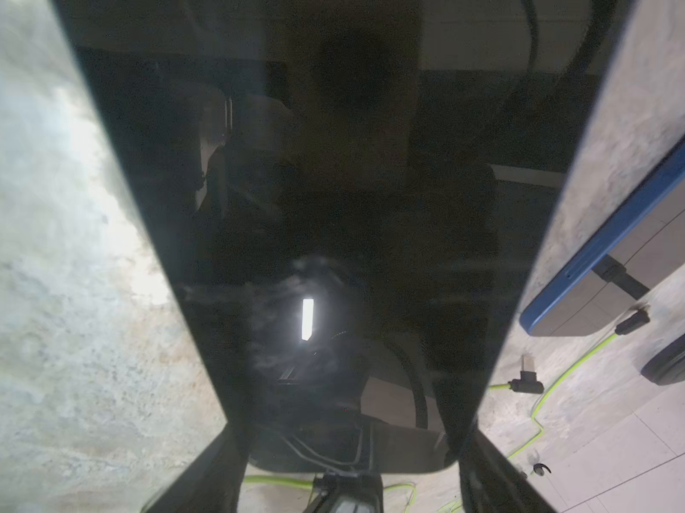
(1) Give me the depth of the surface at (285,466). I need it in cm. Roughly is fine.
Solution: ~9 cm
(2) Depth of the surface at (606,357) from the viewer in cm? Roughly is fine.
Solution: ~22 cm
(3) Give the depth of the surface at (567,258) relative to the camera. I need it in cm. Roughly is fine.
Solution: ~12 cm
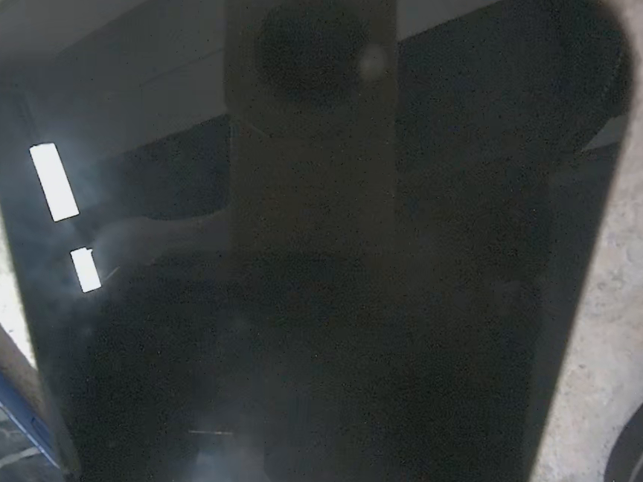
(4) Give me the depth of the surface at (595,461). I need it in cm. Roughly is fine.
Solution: ~19 cm
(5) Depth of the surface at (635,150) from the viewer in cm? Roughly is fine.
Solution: ~13 cm
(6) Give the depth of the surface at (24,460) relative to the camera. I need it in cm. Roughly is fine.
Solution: ~13 cm
